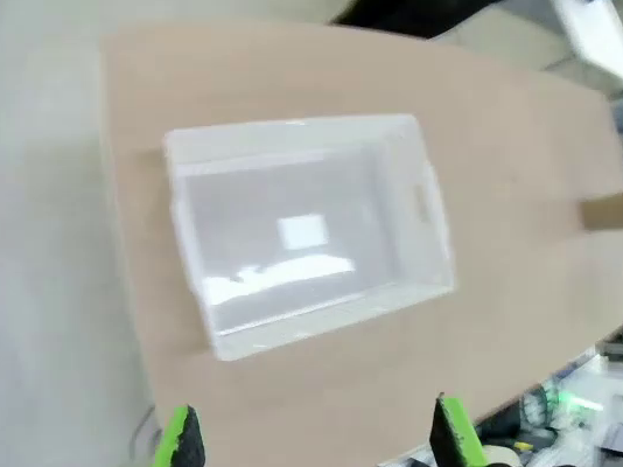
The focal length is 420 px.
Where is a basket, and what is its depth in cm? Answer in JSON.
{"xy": [316, 305], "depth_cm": 48.2}
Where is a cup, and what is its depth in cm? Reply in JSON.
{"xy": [620, 211], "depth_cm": 65.3}
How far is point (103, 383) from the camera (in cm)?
113.4
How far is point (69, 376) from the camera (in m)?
1.095
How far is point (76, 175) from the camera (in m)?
1.121
